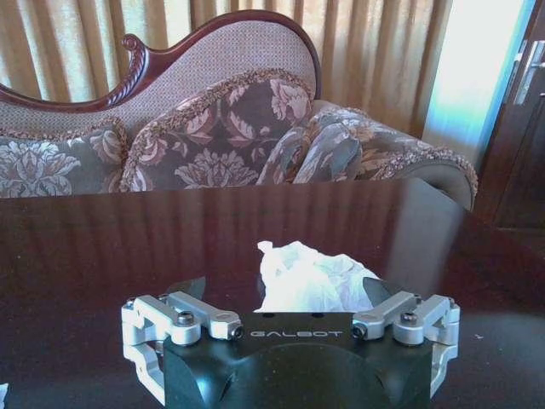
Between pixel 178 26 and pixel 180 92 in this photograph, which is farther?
pixel 178 26

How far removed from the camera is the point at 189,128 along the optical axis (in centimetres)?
123.8

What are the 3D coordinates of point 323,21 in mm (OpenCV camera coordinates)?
(318, -1086, 1947)

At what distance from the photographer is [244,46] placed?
1372 millimetres

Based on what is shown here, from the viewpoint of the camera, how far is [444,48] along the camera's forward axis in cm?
172.7

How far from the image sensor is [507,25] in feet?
4.441

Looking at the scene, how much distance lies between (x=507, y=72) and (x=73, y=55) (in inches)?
80.88

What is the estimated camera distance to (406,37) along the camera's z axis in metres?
2.097

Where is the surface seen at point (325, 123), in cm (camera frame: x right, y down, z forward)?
(21.3, -31.3, 125.1)

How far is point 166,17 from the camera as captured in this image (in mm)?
1747

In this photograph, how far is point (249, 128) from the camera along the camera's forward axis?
126.4 cm

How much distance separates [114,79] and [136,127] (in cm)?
67.7

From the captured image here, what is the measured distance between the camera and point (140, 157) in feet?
4.008

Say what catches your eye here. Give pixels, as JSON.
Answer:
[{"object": "wad", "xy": [308, 276]}]

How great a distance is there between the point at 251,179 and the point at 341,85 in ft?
3.972

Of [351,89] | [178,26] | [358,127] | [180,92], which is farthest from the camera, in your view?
[351,89]

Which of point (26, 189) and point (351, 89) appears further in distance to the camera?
point (351, 89)

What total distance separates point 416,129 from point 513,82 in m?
0.982
